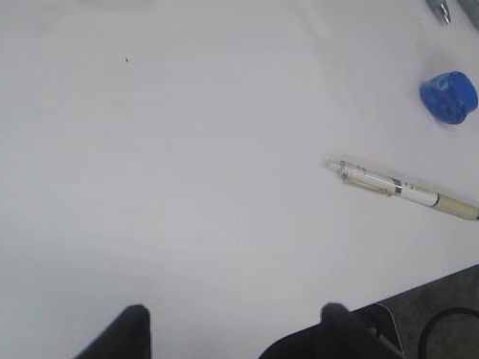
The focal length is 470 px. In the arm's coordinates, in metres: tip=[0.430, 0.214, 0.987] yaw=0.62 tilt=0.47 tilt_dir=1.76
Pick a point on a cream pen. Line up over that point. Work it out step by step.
Cream pen: pixel (409, 190)
Going straight down, the gripper lands at: (167, 276)
Error right in the image: about 0.189 m
Error up in the image: about 0.067 m
Image right, in the arm's axes = (cos(yaw), sin(yaw)) = (cos(0.62), sin(0.62)) = (0.814, 0.581)
Image up, in the arm's axes = (-sin(yaw), cos(yaw)) = (-0.581, 0.814)
Move = error right * image right + error up * image up = 0.189 * (0.814, 0.581) + 0.067 * (-0.581, 0.814) = (0.115, 0.164) m
Target = tip + move = (0.430, 0.214) + (0.115, 0.164) = (0.545, 0.378) m
Distance to move = sqrt(0.115^2 + 0.164^2) = 0.200 m
Lined up before moving (within 0.02 m)? 0.200 >= 0.02, so no
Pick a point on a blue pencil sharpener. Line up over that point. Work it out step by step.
Blue pencil sharpener: pixel (449, 97)
Going straight down, the gripper lands at: (167, 276)
Error right in the image: about 0.214 m
Error up in the image: about 0.138 m
Image right, in the arm's axes = (cos(yaw), sin(yaw)) = (cos(0.62), sin(0.62)) = (0.814, 0.581)
Image up, in the arm's axes = (-sin(yaw), cos(yaw)) = (-0.581, 0.814)
Move = error right * image right + error up * image up = 0.214 * (0.814, 0.581) + 0.138 * (-0.581, 0.814) = (0.094, 0.237) m
Target = tip + move = (0.430, 0.214) + (0.094, 0.237) = (0.524, 0.451) m
Distance to move = sqrt(0.094^2 + 0.237^2) = 0.255 m
Lined up before moving (within 0.02 m)? 0.255 >= 0.02, so no
